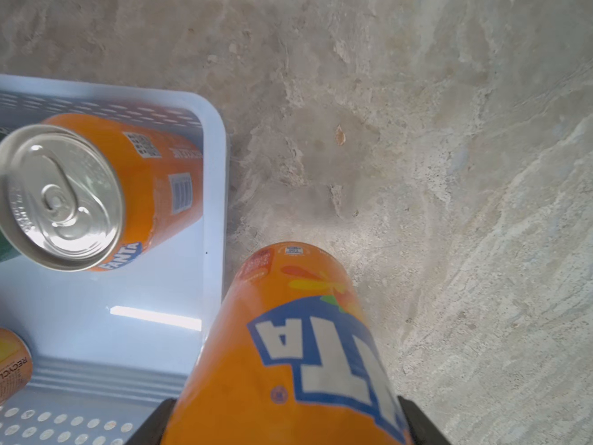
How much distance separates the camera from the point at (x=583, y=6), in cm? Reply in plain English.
Roughly 20.9 centimeters from the viewpoint.
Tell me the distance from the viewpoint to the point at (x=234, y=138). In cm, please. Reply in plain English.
Around 22.5 centimeters.
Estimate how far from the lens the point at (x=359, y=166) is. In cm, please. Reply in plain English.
The depth is 22.8 centimeters.
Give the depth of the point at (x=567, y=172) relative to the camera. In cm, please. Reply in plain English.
Its depth is about 22.7 centimeters.
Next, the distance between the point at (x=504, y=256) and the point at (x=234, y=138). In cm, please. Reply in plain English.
Best guess: 22.4 centimeters.
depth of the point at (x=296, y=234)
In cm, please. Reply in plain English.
Somewhere near 23.7 centimeters.
